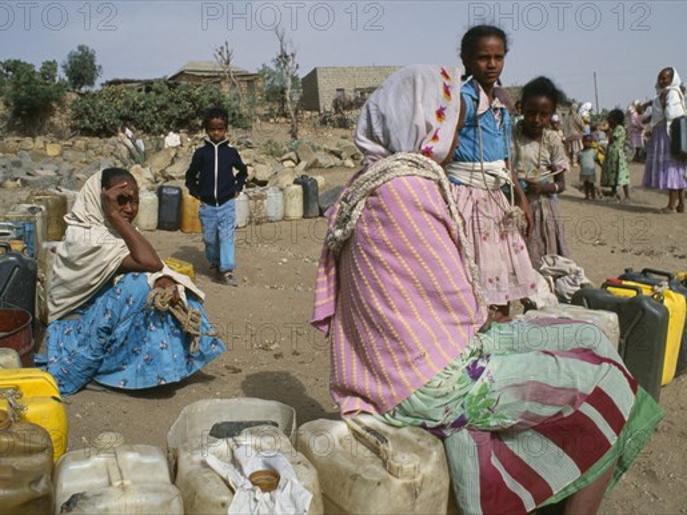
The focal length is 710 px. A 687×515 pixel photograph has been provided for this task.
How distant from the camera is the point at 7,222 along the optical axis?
5149 mm

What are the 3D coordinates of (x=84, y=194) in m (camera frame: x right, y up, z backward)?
(-1.39, 0.34, -3.78)

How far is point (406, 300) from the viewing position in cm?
225

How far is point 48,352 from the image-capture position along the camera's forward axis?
12.0 ft

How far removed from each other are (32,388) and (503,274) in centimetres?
233

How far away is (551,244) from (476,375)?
2936 millimetres

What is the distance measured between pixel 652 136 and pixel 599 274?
13.4ft

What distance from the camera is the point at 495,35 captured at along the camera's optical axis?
3716mm

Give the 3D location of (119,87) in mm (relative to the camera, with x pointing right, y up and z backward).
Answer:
(-7978, 6054, -25125)

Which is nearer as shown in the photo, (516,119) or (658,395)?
(658,395)

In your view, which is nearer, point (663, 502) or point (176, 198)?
point (663, 502)

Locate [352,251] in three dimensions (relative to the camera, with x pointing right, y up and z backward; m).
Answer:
(0.03, 0.02, -2.37)

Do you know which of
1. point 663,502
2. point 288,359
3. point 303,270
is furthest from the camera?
point 303,270

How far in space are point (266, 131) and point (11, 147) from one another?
316 inches

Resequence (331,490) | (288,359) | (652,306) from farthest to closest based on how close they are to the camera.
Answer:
(288,359) > (652,306) > (331,490)

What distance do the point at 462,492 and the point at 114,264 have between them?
2285 millimetres

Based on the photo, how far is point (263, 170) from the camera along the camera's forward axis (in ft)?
37.7

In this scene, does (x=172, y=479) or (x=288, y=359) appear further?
(x=288, y=359)

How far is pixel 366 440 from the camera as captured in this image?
7.23 ft

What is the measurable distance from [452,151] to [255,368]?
2350 millimetres

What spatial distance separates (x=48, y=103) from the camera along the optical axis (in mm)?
25069

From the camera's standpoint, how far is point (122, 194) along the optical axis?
3745 millimetres

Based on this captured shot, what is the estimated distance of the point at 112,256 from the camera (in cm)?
369
